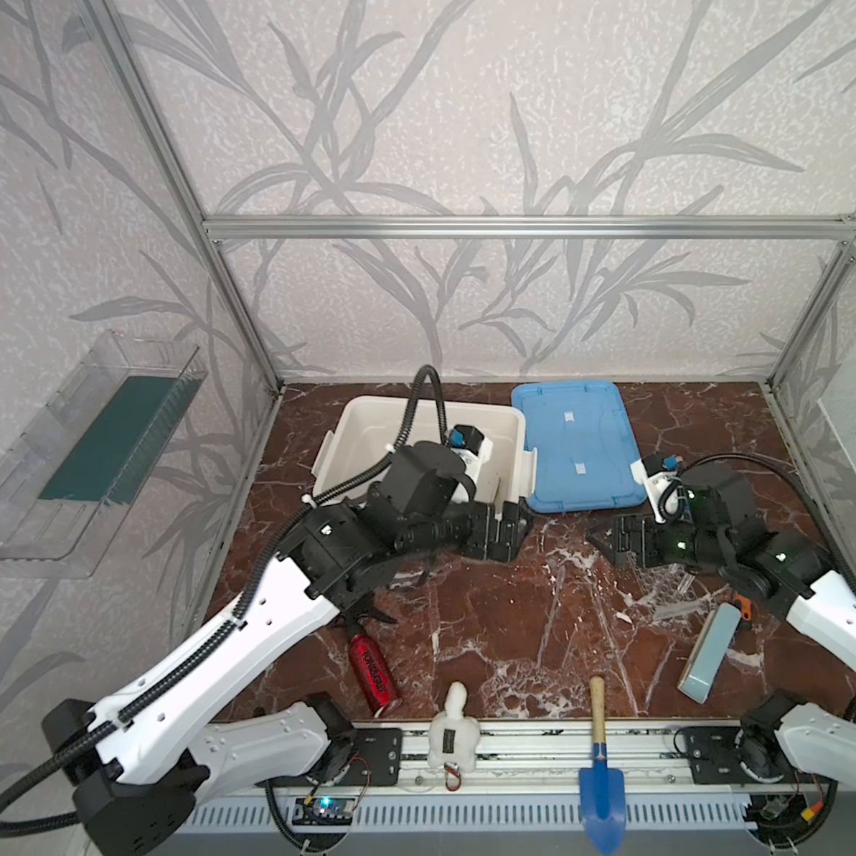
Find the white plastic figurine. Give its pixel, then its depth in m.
(454, 735), 0.737 m
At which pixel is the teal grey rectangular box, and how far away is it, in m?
(697, 679), 0.780 m
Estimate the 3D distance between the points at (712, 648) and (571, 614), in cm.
22.2
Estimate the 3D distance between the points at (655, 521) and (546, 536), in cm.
33.7
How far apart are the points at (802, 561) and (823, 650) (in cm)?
8.5
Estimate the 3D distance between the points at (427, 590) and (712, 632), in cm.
46.8
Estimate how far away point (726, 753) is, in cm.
74.9
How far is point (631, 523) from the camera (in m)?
0.680
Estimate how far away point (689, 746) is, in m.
0.754
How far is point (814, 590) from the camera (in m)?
0.509
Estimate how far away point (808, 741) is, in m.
0.601
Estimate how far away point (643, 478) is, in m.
0.704
